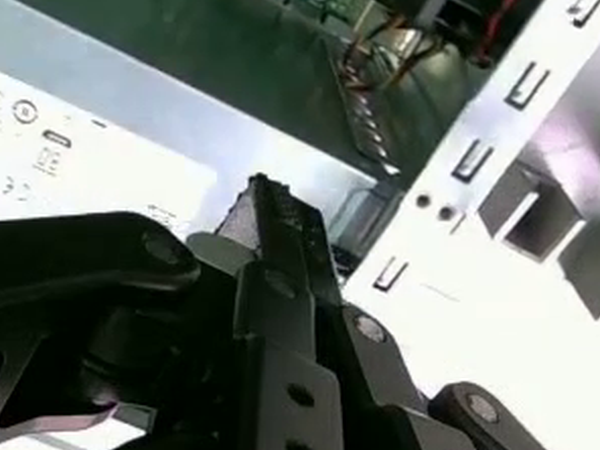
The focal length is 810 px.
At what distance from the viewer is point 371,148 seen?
0.241 meters

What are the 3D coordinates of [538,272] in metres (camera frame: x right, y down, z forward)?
(0.120, 0.025, 0.423)

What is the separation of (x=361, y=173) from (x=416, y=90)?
0.254 feet

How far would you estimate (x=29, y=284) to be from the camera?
94mm

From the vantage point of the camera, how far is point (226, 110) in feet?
0.695

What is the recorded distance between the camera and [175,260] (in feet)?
0.388

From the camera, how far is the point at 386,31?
30.5 cm

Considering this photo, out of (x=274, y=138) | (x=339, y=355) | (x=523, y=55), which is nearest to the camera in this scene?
(x=339, y=355)

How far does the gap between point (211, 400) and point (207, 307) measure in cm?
1.9

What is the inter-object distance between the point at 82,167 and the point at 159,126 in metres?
0.025

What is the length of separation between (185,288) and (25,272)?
2.8 centimetres

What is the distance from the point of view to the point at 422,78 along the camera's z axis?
0.942 feet

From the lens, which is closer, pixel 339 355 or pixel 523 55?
pixel 339 355

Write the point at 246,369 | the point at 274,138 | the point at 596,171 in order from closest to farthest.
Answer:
the point at 246,369
the point at 274,138
the point at 596,171

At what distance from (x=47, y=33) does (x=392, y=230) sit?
0.102 metres

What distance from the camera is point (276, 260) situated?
5.33 inches

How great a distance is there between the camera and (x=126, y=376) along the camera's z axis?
111mm

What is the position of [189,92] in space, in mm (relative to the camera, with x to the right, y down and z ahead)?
(-29, -34, 209)

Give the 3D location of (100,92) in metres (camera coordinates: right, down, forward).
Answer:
(-0.052, -0.034, 0.207)

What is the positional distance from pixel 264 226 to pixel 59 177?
0.305ft

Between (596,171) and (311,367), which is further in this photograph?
(596,171)

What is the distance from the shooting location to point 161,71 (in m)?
0.207

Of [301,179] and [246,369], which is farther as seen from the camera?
[301,179]
